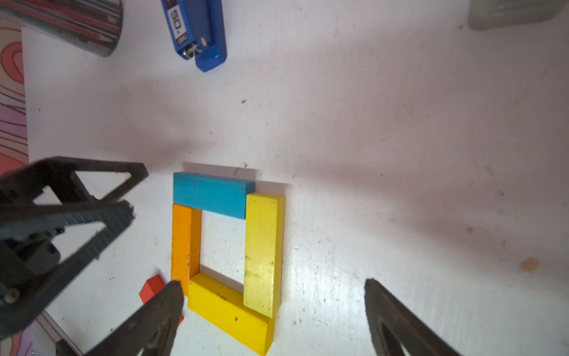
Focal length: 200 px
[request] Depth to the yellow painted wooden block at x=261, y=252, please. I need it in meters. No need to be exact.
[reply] It's roughly 0.16 meters from the lens.
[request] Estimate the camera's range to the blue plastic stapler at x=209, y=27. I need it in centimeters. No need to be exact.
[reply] Roughly 18 centimeters from the viewpoint.
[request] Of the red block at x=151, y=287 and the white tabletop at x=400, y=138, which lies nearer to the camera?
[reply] the white tabletop
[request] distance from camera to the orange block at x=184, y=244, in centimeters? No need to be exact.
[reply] 21 centimeters, roughly.
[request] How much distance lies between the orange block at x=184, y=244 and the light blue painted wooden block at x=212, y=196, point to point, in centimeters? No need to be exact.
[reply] That's roughly 6 centimeters.
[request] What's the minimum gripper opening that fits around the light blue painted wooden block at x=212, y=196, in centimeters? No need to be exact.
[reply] Looks like 3 centimeters.
